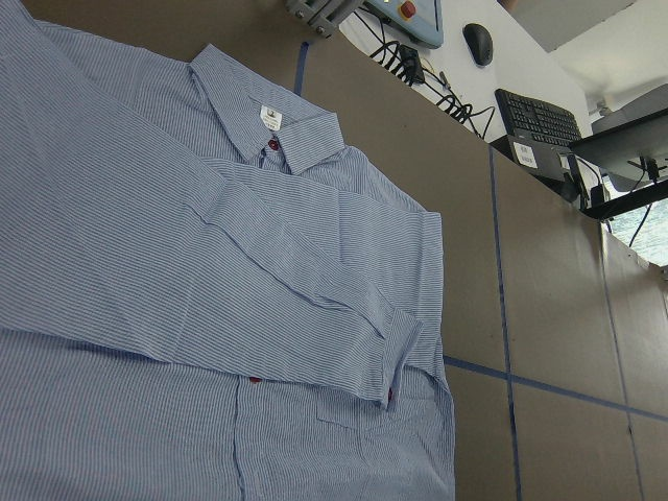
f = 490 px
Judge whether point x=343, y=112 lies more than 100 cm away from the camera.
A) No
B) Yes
A
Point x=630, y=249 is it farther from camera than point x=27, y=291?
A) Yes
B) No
A
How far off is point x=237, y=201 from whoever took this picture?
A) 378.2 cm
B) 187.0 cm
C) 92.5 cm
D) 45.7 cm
D
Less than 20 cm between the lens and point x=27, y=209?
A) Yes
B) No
B
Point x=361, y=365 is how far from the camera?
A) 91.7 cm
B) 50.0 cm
B
